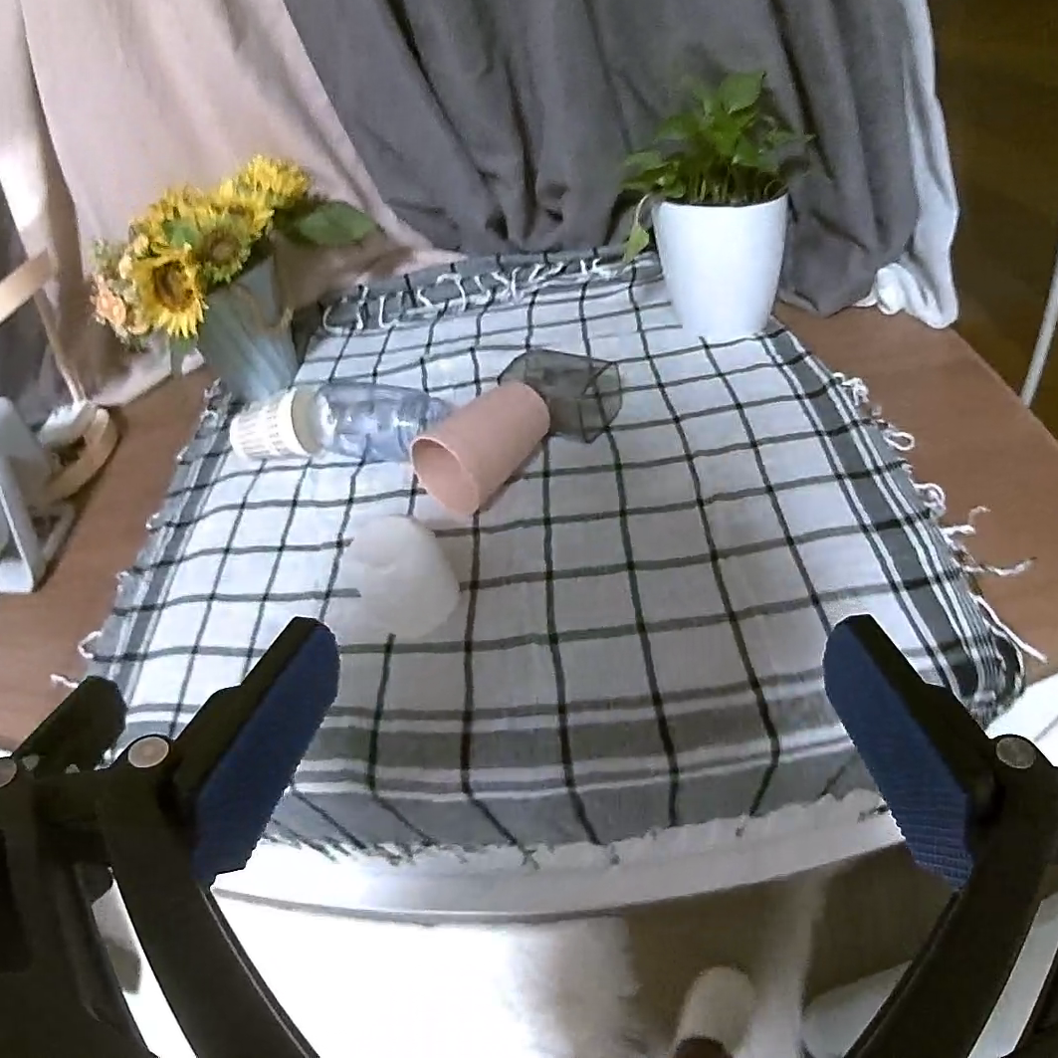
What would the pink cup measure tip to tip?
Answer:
Around 0.120 meters long.
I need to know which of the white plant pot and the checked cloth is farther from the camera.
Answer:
The white plant pot is further away.
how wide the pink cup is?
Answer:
Maybe 0.065 meters.
